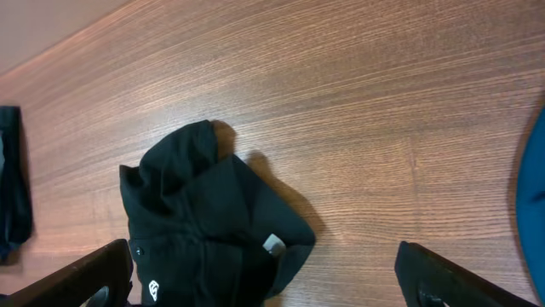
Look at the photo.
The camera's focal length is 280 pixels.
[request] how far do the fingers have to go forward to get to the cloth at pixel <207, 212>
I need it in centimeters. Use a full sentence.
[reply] Projected onto the approach axis, the distance from the fingertips to the cloth at pixel <207, 212> comes to 19.3 cm.
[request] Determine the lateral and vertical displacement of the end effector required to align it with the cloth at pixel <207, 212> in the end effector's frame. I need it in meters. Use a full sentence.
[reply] To center the cloth at pixel <207, 212> on the tool axis, the gripper moves 0.074 m left and 0.127 m down.
